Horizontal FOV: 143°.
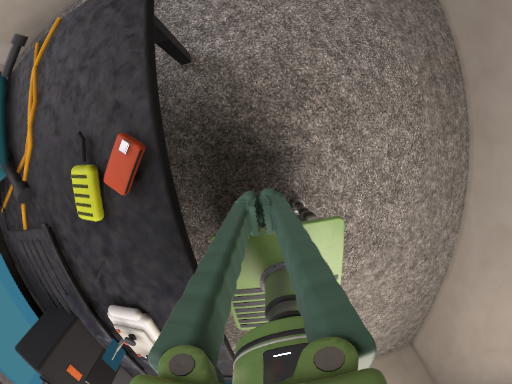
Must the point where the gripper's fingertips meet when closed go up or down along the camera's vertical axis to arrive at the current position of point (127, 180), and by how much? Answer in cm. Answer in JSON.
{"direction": "up", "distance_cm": 4.6}

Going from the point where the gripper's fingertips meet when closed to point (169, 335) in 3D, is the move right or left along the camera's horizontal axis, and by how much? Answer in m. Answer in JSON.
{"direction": "left", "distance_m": 0.039}

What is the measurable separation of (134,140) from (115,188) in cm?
13.0

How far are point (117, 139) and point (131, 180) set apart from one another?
0.349 feet

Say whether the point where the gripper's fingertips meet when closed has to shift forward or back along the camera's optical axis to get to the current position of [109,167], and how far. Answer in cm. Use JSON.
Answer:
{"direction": "forward", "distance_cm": 17.7}

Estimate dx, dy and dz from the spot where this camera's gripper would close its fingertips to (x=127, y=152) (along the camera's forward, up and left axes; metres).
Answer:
(0.168, 0.110, 0.301)

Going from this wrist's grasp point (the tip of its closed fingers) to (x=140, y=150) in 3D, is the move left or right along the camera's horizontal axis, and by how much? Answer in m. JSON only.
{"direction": "left", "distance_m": 0.267}

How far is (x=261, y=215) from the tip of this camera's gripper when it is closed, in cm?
0.8

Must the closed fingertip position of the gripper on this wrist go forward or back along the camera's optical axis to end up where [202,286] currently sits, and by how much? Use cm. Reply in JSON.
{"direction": "back", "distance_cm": 14.2}

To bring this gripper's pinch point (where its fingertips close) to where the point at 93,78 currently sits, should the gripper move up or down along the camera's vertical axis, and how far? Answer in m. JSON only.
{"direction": "up", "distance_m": 0.333}

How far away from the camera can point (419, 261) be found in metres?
1.391

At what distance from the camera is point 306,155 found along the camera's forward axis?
116.5 centimetres

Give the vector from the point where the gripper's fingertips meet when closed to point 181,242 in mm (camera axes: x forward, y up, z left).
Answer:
(267, -113, 201)

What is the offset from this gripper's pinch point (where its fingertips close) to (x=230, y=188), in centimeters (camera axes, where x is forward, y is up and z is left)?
(99.0, 4.0, 15.9)

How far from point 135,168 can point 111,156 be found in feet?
0.240

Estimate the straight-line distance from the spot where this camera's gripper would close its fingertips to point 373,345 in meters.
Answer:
0.193

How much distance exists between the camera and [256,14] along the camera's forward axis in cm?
92.4

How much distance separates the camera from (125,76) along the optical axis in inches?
15.04

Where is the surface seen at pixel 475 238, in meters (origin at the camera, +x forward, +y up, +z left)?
(1.079, -0.436, -2.060)

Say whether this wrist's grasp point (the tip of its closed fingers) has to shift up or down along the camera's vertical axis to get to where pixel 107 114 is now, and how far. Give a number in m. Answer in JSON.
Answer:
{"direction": "up", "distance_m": 0.220}
